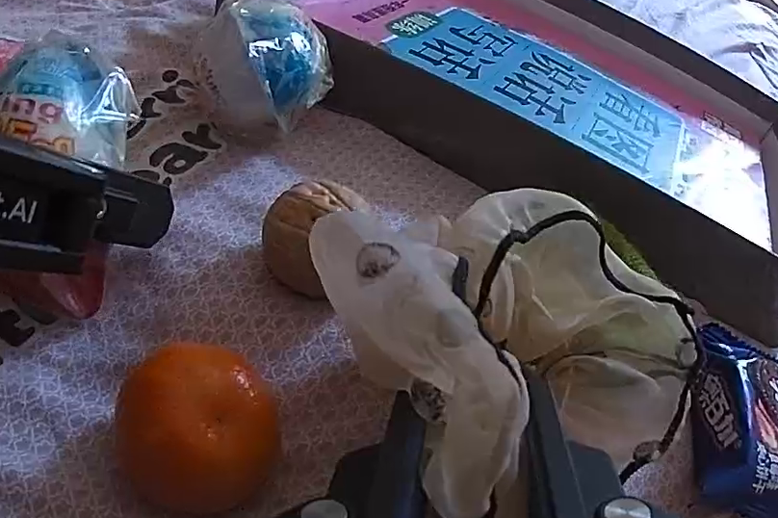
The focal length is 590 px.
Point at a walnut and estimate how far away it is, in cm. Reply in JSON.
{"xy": [303, 203], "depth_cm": 15.5}
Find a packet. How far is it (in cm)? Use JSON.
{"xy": [769, 455], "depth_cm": 14.5}
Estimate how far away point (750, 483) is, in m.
0.140
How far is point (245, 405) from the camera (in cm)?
11.6
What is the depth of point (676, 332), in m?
0.136
